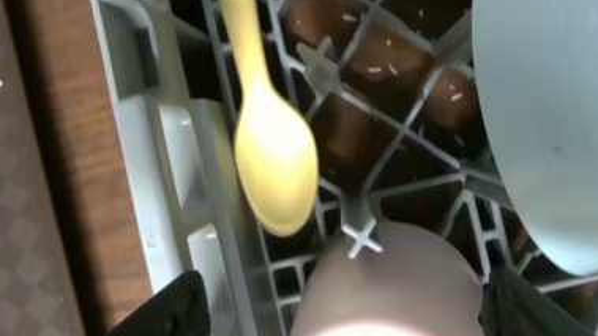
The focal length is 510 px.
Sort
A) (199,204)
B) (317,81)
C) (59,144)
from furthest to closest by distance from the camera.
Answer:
(59,144) → (317,81) → (199,204)

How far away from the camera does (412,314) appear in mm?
141

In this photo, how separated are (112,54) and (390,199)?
13.2cm

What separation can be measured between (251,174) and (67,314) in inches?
4.90

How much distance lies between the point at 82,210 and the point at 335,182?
0.398ft

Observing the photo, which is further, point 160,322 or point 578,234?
point 578,234

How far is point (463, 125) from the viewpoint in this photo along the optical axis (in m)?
0.23

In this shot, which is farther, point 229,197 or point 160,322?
point 229,197

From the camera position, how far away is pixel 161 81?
0.16m

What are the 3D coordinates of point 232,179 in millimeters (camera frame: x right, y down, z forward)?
(-25, 4, 204)

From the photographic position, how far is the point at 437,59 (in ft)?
0.71

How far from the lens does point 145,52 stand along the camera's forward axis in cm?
16.2

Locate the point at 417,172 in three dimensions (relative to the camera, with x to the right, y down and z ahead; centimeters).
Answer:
(5.3, 0.2, 22.5)

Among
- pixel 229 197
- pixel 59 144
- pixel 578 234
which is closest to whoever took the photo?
pixel 578 234

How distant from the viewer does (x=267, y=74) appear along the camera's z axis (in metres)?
0.21

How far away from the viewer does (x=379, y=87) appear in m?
0.23

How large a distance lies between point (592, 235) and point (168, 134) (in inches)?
4.78

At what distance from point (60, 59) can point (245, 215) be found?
123 millimetres

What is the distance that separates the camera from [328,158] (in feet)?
0.77

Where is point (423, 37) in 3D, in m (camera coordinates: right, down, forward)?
(0.054, -0.057, 0.216)

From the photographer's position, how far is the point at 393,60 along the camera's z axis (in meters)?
0.23

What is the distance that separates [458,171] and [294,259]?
3.19 inches

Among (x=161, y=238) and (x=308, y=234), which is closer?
(x=161, y=238)
